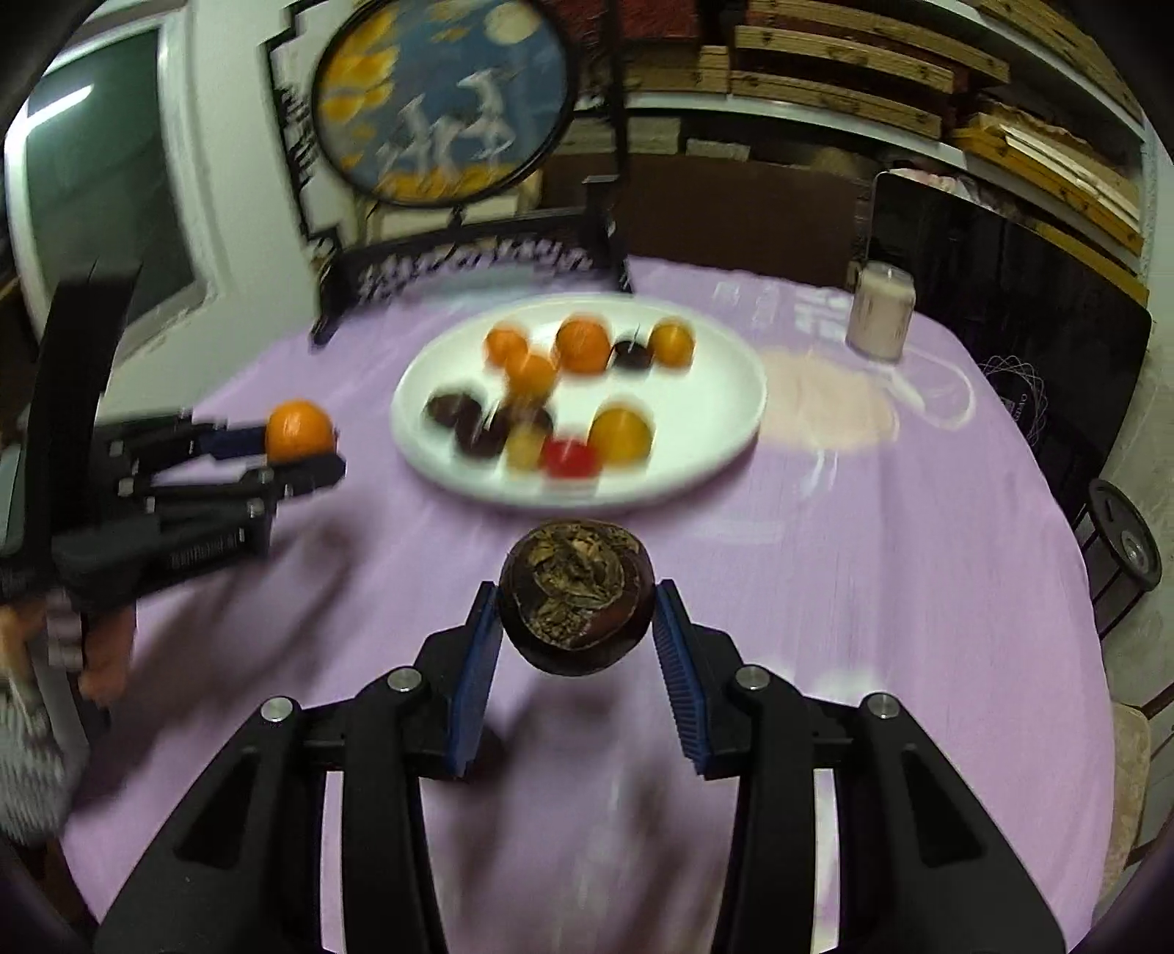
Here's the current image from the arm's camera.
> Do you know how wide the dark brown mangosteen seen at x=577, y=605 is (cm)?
~3.9 centimeters
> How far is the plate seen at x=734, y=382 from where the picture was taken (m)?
~0.307 meters
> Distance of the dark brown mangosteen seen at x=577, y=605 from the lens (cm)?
~10.3 centimeters
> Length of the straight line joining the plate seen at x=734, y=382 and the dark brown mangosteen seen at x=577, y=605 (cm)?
~25.2 centimeters
